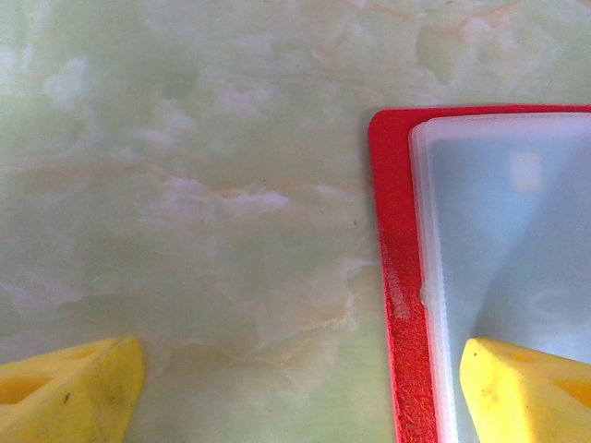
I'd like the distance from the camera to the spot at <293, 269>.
~0.102 meters.
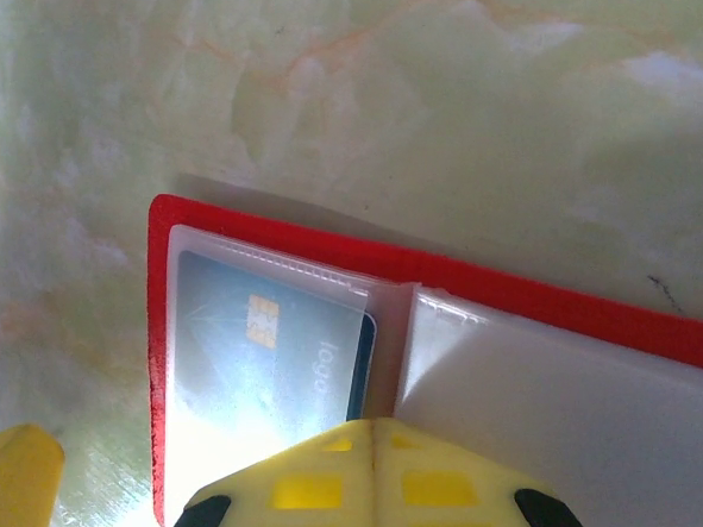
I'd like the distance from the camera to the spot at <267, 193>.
~0.110 meters.
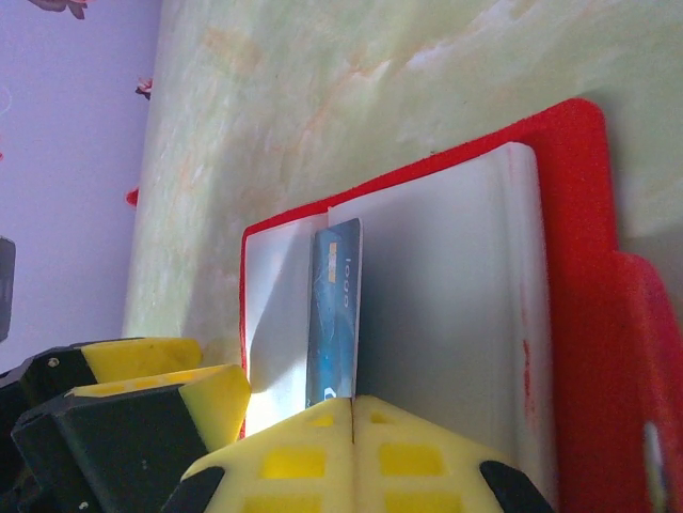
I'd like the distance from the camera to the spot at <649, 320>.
~0.065 meters.
